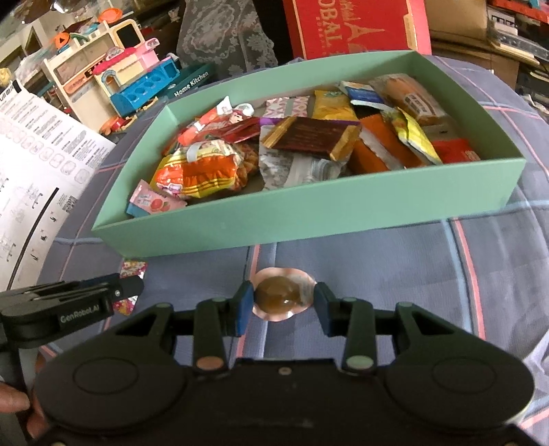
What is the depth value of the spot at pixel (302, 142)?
Estimated at 191 mm.
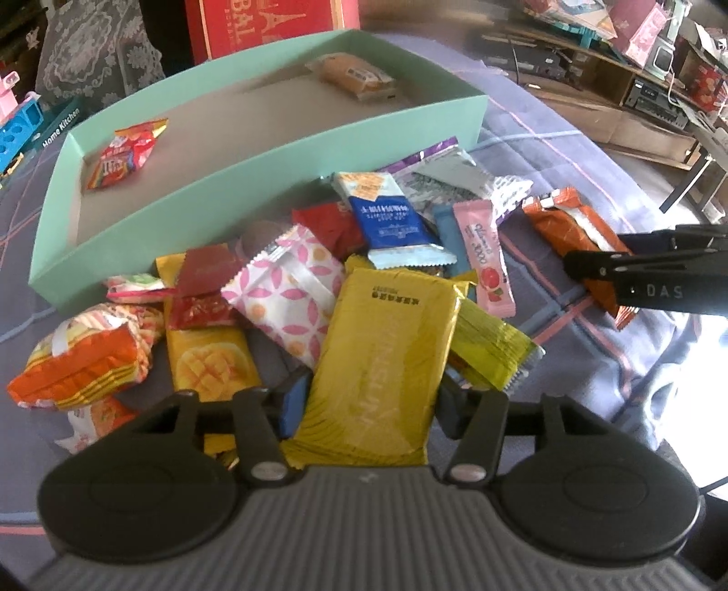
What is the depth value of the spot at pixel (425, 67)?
Estimated at 286 mm.
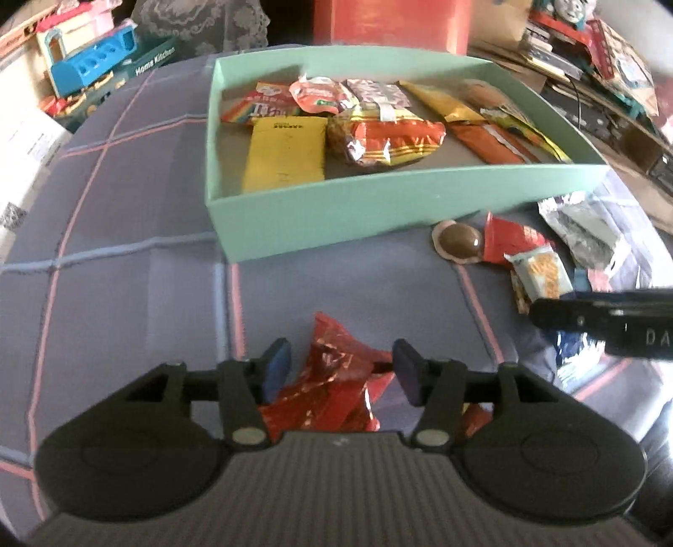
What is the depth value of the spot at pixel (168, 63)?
Estimated at 678 mm.
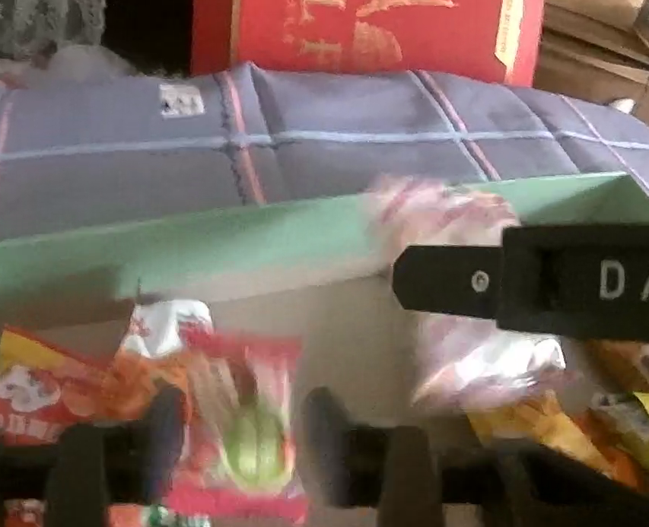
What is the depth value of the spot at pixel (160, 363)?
Estimated at 201 mm.
